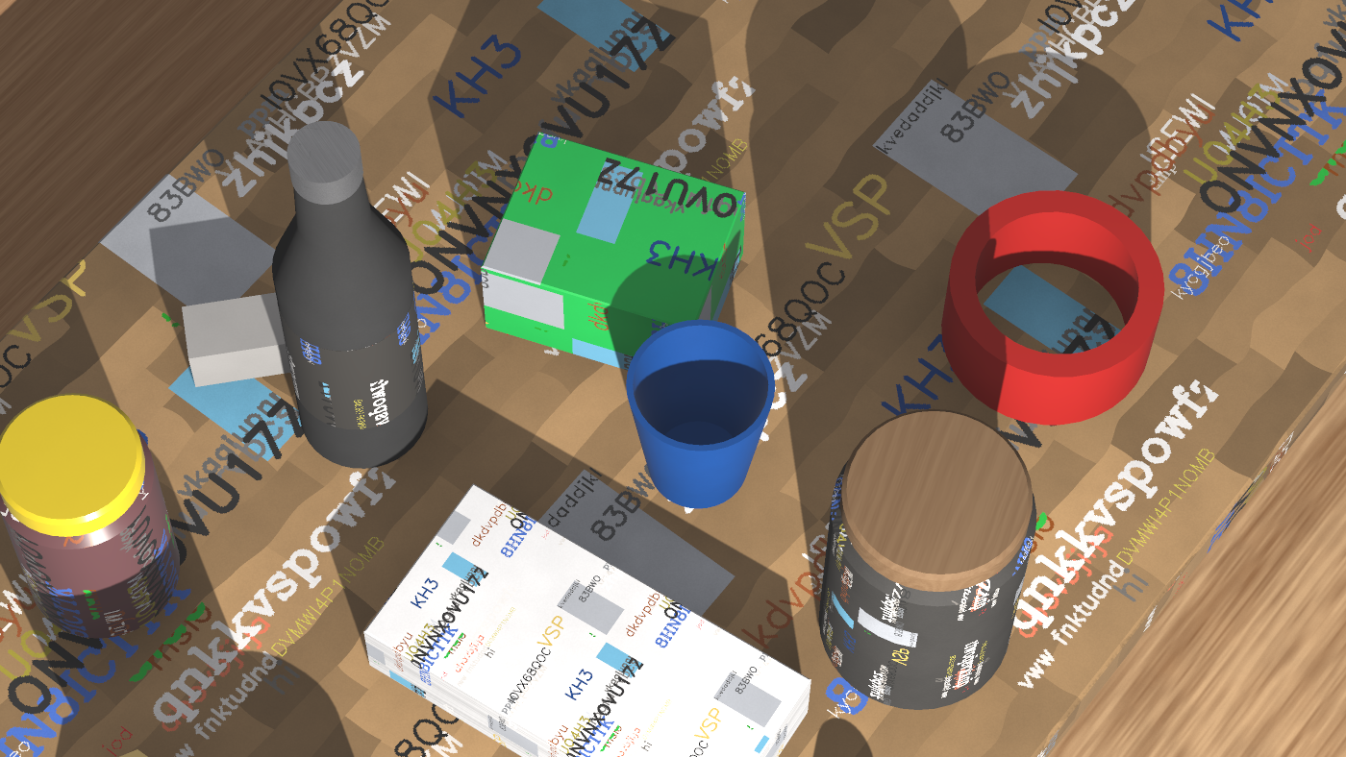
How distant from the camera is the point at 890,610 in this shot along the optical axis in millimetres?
1436

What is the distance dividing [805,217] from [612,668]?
0.893 feet

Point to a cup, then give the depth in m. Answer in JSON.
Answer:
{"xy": [699, 405], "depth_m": 1.580}

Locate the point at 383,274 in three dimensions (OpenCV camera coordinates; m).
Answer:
(-0.124, -0.045, 1.453)

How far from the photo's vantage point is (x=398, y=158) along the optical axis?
166.2cm

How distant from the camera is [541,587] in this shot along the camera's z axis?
1.512 meters

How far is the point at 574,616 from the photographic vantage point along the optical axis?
4.938 feet

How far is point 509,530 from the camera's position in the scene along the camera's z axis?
152.4cm

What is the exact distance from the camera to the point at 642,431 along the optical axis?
59.61 inches

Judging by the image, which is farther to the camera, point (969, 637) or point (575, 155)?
point (575, 155)

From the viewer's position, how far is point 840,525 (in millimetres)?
1435

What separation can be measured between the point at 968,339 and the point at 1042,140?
14.8 cm

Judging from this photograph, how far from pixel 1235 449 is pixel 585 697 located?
1.103ft

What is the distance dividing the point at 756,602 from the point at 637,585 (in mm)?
67

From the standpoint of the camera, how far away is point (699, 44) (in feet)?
5.558

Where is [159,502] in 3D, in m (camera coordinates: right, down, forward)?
(-0.224, 0.054, 1.485)

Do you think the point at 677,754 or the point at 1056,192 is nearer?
the point at 677,754
